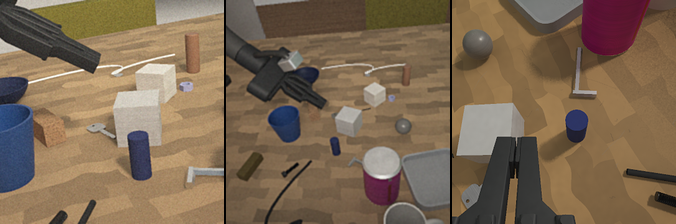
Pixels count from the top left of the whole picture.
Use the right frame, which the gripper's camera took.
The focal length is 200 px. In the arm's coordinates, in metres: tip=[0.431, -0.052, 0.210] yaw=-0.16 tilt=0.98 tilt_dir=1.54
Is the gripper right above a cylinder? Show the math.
Cylinder: pixel (576, 125)
Spot straight below the gripper: (542, 168)
Offset right in the picture: about 0.040 m
Offset up in the picture: about 0.034 m
Picture right, in the arm's axes = (cos(yaw), sin(yaw)) = (cos(-0.16), sin(-0.16)) = (0.987, -0.159)
Picture up, in the arm's axes = (-sin(yaw), cos(yaw)) = (0.159, 0.987)
Move = offset right * picture right + offset up * picture up = 0.040 * (0.987, -0.159) + 0.034 * (0.159, 0.987) = (0.045, 0.027) m
New position = tip + move = (0.431, -0.052) + (0.045, 0.027) = (0.476, -0.025) m
Length of the move = sqrt(0.045^2 + 0.027^2) = 0.052 m
Lined up (within 0.02 m)? 0.052 >= 0.02, so no
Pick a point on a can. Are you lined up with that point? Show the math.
Can: pixel (611, 25)
Spot straight below the gripper: (542, 168)
Offset right in the picture: about 0.087 m
Offset up in the picture: about 0.146 m
Picture right, in the arm's axes = (cos(yaw), sin(yaw)) = (cos(-0.16), sin(-0.16)) = (0.987, -0.159)
Picture up, in the arm's axes = (-sin(yaw), cos(yaw)) = (0.159, 0.987)
Move = offset right * picture right + offset up * picture up = 0.087 * (0.987, -0.159) + 0.146 * (0.159, 0.987) = (0.109, 0.130) m
New position = tip + move = (0.431, -0.052) + (0.109, 0.130) = (0.540, 0.078) m
Length of the move = sqrt(0.109^2 + 0.130^2) = 0.170 m
Lined up (within 0.02 m)? 0.170 >= 0.02, so no
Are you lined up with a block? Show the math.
Block: pixel (487, 129)
Spot straight below the gripper: (542, 168)
Offset right in the picture: about -0.049 m
Offset up in the picture: about 0.034 m
Picture right, in the arm's axes = (cos(yaw), sin(yaw)) = (cos(-0.16), sin(-0.16)) = (0.987, -0.159)
Picture up, in the arm's axes = (-sin(yaw), cos(yaw)) = (0.159, 0.987)
Move = offset right * picture right + offset up * picture up = -0.049 * (0.987, -0.159) + 0.034 * (0.159, 0.987) = (-0.043, 0.041) m
New position = tip + move = (0.431, -0.052) + (-0.043, 0.041) = (0.388, -0.011) m
Length of the move = sqrt((-0.043)^2 + 0.041^2) = 0.059 m
Lined up (within 0.02 m)? 0.059 >= 0.02, so no
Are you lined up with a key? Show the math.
Key: pixel (471, 195)
Spot straight below the gripper: (542, 168)
Offset right in the picture: about -0.083 m
Offset up in the picture: about -0.029 m
Picture right, in the arm's axes = (cos(yaw), sin(yaw)) = (cos(-0.16), sin(-0.16)) = (0.987, -0.159)
Picture up, in the arm's axes = (-sin(yaw), cos(yaw)) = (0.159, 0.987)
Move = offset right * picture right + offset up * picture up = -0.083 * (0.987, -0.159) + (-0.029) * (0.159, 0.987) = (-0.087, -0.015) m
New position = tip + move = (0.431, -0.052) + (-0.087, -0.015) = (0.344, -0.067) m
Length of the move = sqrt((-0.087)^2 + (-0.015)^2) = 0.088 m
Lined up (within 0.02 m)? 0.088 >= 0.02, so no
